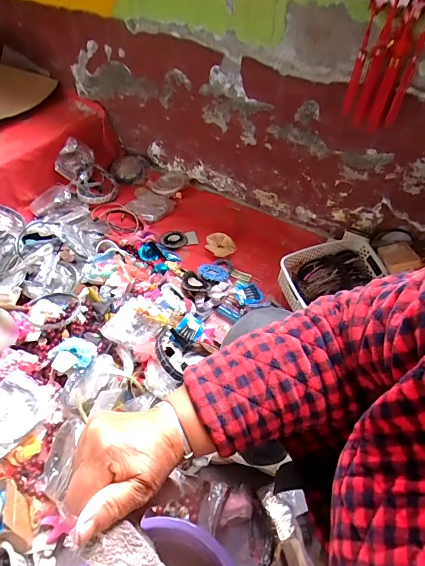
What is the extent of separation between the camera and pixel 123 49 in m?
1.312

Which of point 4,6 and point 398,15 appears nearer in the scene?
point 398,15

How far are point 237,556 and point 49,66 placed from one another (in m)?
2.012

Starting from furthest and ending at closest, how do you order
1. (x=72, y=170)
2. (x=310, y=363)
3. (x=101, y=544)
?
(x=72, y=170)
(x=310, y=363)
(x=101, y=544)

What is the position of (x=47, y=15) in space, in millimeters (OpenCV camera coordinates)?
(-693, -1122, 1439)

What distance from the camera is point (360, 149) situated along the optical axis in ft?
3.300

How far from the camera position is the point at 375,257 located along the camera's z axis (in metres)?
1.038

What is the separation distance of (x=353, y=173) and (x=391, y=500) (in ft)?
3.364

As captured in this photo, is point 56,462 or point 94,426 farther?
point 56,462

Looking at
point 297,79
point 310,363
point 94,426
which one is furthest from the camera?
point 297,79

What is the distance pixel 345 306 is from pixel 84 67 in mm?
1665

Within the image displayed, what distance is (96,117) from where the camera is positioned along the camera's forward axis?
156.7cm

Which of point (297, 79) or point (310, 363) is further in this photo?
point (297, 79)

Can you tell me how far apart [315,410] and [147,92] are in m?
1.417

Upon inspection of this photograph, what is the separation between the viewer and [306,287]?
1.016 m

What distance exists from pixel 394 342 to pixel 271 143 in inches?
42.05

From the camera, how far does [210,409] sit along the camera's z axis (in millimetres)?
301

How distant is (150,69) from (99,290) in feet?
2.852

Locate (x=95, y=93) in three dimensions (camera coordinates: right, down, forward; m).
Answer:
(-0.533, -0.863, 1.565)

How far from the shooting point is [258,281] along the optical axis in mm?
1125

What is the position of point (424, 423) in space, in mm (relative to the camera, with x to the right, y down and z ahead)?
(125, 83, 202)

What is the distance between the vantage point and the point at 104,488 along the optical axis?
24.2 cm

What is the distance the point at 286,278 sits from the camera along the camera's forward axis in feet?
3.196
